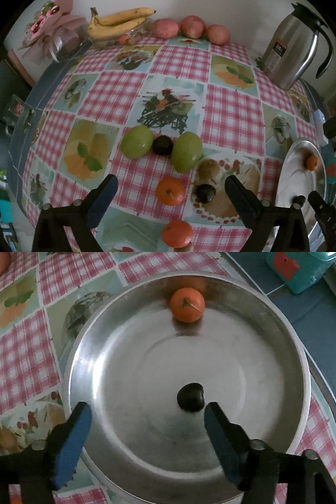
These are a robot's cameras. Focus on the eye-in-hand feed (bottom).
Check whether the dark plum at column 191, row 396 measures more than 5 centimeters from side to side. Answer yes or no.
no
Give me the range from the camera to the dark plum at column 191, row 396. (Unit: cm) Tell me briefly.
About 17 centimeters.
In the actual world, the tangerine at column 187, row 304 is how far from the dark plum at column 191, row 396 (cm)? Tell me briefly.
Looks like 9 centimeters.
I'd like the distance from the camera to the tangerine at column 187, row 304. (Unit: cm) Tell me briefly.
About 19 centimeters from the camera.
